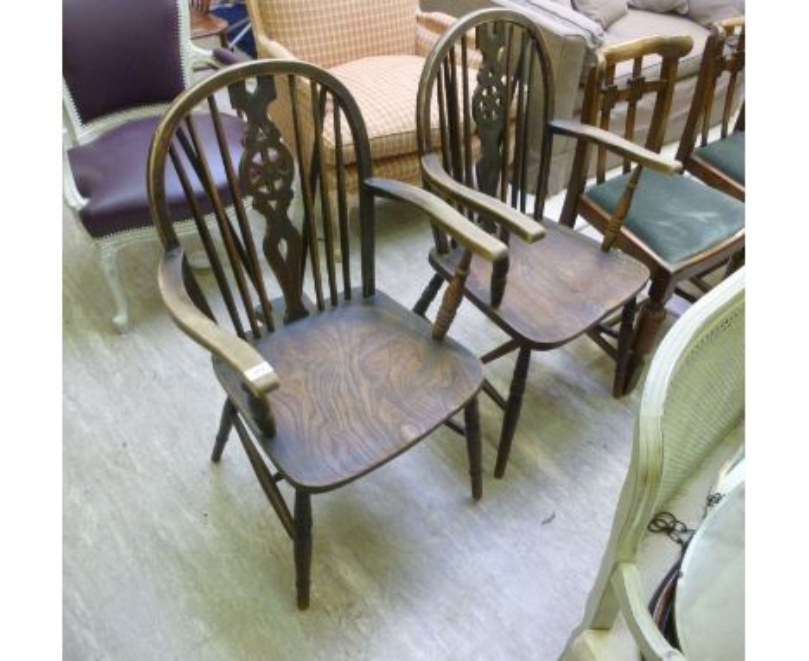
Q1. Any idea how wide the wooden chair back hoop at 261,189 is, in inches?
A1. 16.5 inches

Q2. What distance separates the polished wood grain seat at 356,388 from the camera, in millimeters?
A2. 1686 millimeters

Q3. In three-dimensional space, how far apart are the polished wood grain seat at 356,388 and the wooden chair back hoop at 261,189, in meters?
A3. 0.459 meters

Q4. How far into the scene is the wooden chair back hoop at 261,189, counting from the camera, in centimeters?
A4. 178.8 centimeters

